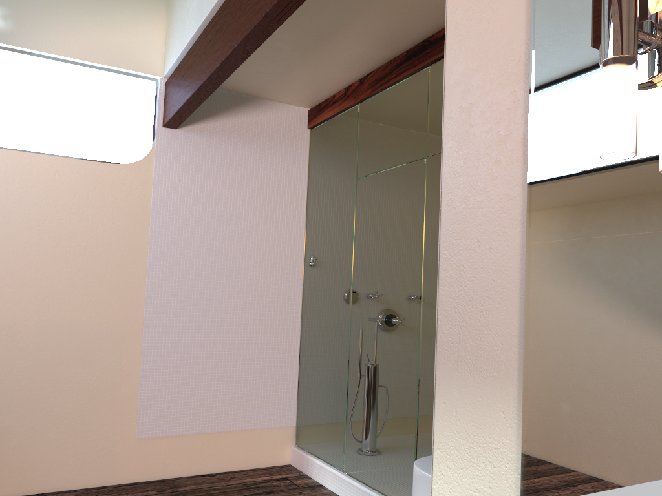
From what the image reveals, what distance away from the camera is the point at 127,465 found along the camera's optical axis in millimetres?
3479

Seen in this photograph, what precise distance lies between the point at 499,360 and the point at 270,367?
3.07 meters

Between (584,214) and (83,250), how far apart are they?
3124mm

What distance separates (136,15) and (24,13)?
0.64 metres

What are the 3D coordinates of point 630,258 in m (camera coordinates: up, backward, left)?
(0.02, -0.75, -0.39)

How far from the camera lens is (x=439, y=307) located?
43.7 inches

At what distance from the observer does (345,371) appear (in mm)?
3450

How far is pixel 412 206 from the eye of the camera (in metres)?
2.96

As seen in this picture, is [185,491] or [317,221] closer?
[185,491]

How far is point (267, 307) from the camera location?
391 cm

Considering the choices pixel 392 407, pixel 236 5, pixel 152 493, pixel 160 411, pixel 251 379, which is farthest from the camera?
pixel 251 379

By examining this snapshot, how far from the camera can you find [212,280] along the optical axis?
12.2ft

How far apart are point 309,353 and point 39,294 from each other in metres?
1.69

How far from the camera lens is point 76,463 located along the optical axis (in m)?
3.34

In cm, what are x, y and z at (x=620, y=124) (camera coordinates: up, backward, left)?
(18, -70, -35)

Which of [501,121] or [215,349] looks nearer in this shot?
[501,121]

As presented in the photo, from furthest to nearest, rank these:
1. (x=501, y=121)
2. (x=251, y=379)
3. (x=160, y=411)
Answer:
(x=251, y=379), (x=160, y=411), (x=501, y=121)

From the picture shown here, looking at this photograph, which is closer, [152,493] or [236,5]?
[236,5]

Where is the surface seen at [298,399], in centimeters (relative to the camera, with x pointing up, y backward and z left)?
(-90, -399, 23)

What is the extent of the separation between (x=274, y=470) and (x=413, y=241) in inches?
75.8

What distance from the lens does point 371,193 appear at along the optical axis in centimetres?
333

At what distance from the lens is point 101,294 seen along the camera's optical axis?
3405 mm

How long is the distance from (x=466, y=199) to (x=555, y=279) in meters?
0.27
